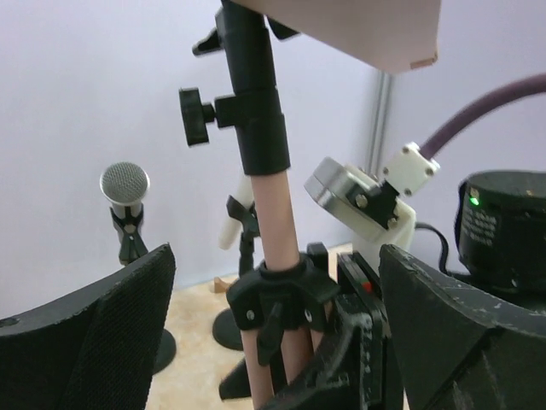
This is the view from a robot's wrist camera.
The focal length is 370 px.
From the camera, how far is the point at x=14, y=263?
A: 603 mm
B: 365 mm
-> A
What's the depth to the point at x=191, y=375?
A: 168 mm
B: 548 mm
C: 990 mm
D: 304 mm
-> B
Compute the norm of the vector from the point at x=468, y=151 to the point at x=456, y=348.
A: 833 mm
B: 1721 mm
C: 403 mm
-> A
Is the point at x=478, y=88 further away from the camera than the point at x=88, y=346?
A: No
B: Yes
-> B
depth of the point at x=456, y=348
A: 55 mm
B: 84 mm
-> B
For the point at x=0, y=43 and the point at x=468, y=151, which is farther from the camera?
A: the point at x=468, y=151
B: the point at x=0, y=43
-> A
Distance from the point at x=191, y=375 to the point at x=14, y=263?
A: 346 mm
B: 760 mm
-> A
